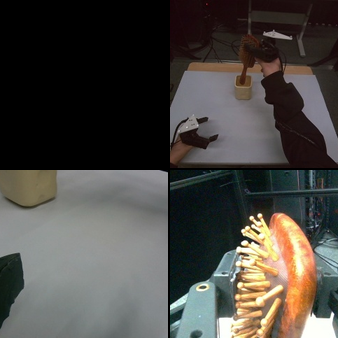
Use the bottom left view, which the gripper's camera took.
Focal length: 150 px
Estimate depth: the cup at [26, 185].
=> ~230 mm
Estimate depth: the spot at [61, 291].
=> ~156 mm
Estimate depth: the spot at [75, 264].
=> ~183 mm
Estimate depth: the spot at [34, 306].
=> ~141 mm
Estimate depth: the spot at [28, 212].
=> ~252 mm
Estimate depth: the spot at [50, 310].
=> ~140 mm
